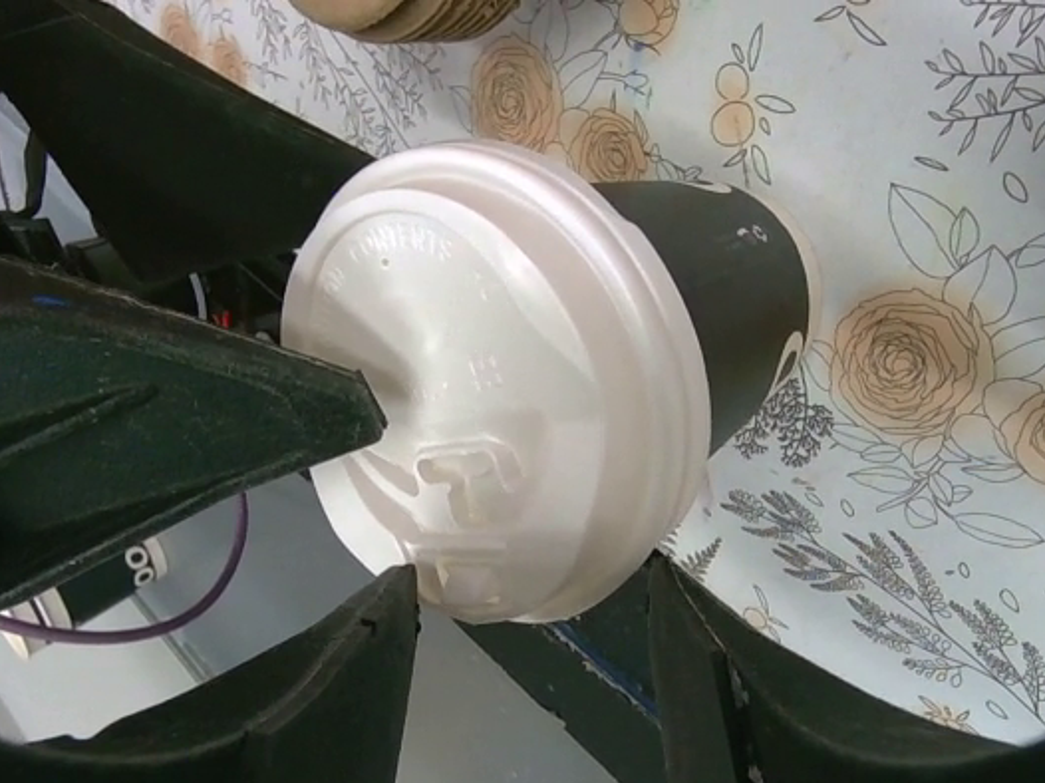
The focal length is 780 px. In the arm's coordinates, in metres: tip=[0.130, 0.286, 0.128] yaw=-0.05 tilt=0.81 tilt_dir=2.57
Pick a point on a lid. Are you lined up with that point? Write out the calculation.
Lid: at (509, 322)
Going straight down, the gripper lands at: (531, 586)
Error right in the image ≈ -0.003 m
Error up in the image ≈ 0.051 m
Image right, in the arm's axes = (cos(yaw), sin(yaw)) = (cos(-0.05), sin(-0.05)) = (0.999, -0.050)
Image up, in the arm's axes = (-sin(yaw), cos(yaw)) = (0.050, 0.999)
Move = error right × image right + error up × image up = -0.003 × (0.999, -0.050) + 0.051 × (0.050, 0.999) = (0.000, 0.051) m
Target = tip + move = (0.130, 0.286) + (0.000, 0.051) = (0.130, 0.337) m
Distance to move = √(0.000² + 0.051²) = 0.051 m
Lined up (within 0.02 m)? 0.051 ≥ 0.02, so no
